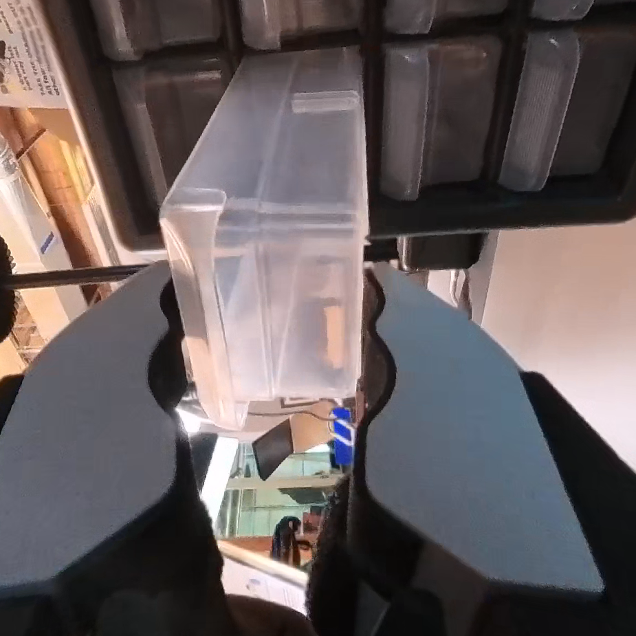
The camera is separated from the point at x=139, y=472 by 7.3 centimeters.
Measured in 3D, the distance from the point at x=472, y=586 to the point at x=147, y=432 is 4.7 centimeters.
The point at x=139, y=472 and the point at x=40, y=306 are 414.4 centimeters apart.
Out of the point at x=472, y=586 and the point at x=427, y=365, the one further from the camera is the point at x=427, y=365.
